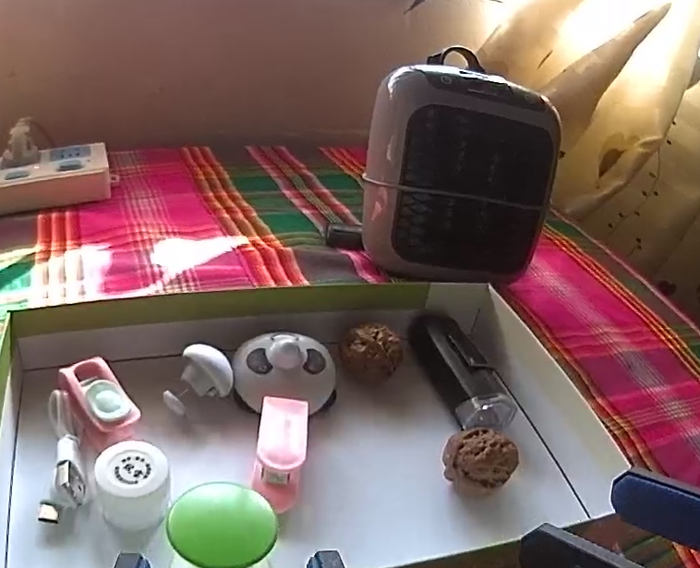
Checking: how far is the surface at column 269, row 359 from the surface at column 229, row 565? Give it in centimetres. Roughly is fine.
Around 11 centimetres.
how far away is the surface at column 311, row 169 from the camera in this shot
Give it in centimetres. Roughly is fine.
About 52 centimetres.
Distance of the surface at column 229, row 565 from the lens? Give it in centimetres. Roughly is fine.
Roughly 14 centimetres from the viewpoint.
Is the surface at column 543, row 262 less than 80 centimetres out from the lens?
Yep
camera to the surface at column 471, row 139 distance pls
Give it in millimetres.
Somewhere near 320 millimetres.
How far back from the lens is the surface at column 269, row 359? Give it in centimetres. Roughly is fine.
Approximately 24 centimetres.
